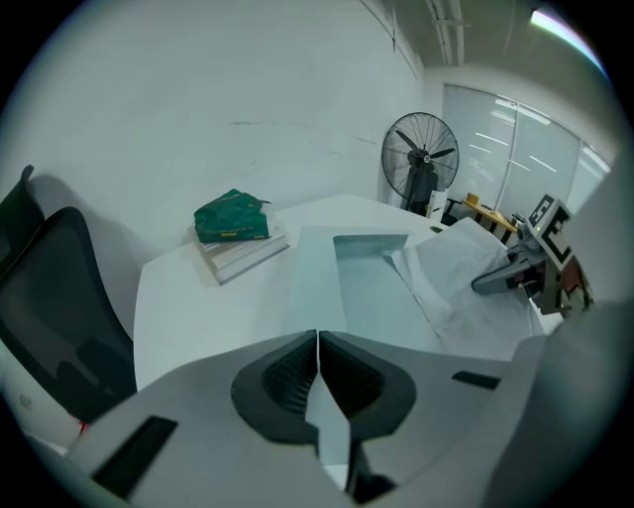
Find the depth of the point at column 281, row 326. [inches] That's 7.3 inches.
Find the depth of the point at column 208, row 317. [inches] That's 7.3 inches.
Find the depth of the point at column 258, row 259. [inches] That's 11.2 inches.
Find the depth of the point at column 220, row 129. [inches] That's 12.4 inches.
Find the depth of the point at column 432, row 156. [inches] That's 38.8 inches.
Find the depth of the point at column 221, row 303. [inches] That's 8.2 inches.
